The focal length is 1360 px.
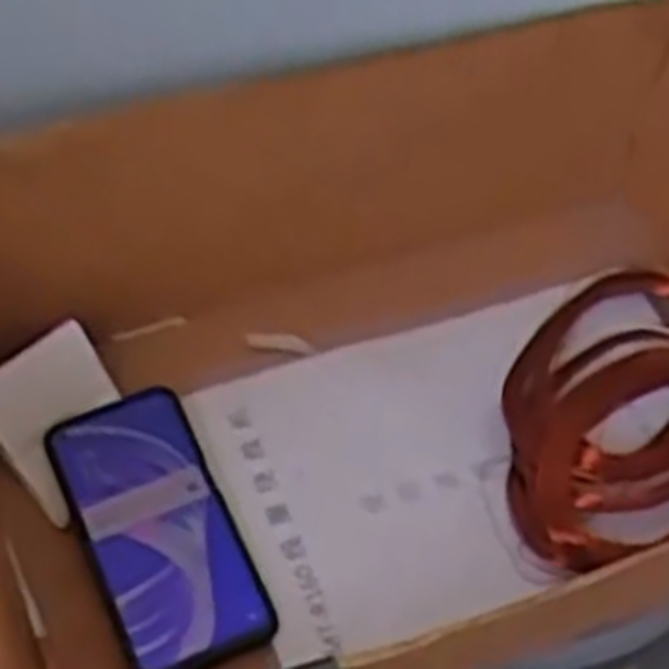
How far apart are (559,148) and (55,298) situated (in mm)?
330

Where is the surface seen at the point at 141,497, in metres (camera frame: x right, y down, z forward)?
(-0.106, 0.090, 0.750)

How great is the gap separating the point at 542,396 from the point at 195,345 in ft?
0.69

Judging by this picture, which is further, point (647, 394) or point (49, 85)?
point (49, 85)

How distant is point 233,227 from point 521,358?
200 mm

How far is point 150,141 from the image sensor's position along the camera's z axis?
2.480 ft

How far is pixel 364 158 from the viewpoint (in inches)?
33.09

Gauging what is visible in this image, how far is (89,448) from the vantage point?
76.9 cm

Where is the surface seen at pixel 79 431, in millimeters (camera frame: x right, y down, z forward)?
(-144, 55, 773)

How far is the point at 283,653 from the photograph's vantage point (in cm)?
71.3

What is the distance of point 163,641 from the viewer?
702 mm

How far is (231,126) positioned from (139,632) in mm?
287

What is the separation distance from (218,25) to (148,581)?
1.254ft

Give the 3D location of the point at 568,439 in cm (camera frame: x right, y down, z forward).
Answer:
(13.4, 6.0, 77.6)

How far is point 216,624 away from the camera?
0.70 metres

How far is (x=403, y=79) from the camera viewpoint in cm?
80.9

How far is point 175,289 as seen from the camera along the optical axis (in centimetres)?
82.0

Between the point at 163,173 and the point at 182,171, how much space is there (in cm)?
1.3

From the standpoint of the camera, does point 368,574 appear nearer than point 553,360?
Yes

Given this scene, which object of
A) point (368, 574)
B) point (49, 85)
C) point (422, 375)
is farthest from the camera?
point (49, 85)

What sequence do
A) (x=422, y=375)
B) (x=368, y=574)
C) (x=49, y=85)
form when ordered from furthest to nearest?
(x=49, y=85) → (x=422, y=375) → (x=368, y=574)

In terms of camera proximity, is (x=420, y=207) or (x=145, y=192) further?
(x=420, y=207)

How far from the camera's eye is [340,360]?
835 millimetres
